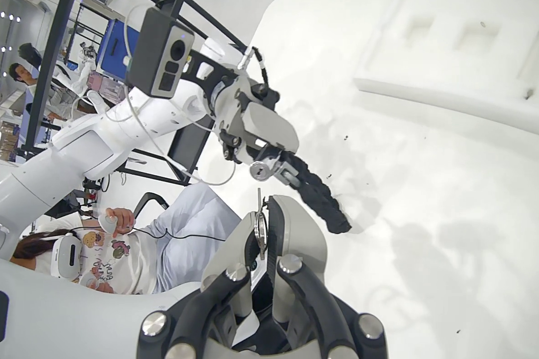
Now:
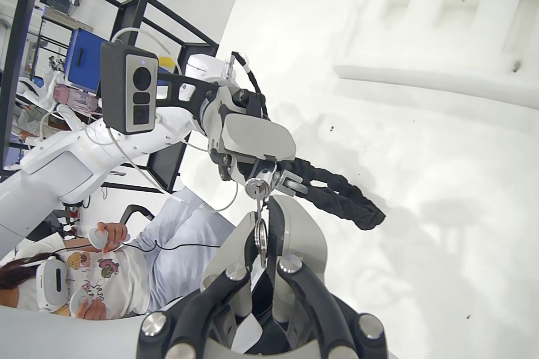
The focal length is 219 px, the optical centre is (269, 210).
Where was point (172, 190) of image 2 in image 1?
[187, 182]
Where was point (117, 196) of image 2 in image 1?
[135, 183]
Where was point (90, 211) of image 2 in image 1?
[108, 195]
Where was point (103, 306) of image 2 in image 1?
[110, 288]
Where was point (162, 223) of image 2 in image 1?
[175, 213]
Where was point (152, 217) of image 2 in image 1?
[166, 206]
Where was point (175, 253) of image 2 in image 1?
[184, 242]
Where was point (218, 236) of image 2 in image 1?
[226, 231]
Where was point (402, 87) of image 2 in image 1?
[418, 104]
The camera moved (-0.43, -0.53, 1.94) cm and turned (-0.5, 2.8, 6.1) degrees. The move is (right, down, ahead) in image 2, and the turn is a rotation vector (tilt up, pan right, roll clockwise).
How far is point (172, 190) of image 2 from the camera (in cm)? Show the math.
In image 1: (187, 182)
Lens distortion: small
Without the rotation = (187, 182) rotated by (0.5, -2.8, -6.1) degrees = (172, 189)
Shift in y = 189 - 190 = -1 px, too small to triangulate
Estimated depth ≈ 118.2 cm
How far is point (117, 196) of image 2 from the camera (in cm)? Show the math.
In image 1: (135, 183)
Lens distortion: small
Without the rotation = (135, 183) rotated by (0.5, -2.8, -6.1) degrees = (117, 196)
Shift in x = 117 - 117 = 0 px, too small to triangulate
Estimated depth ≈ 276.2 cm
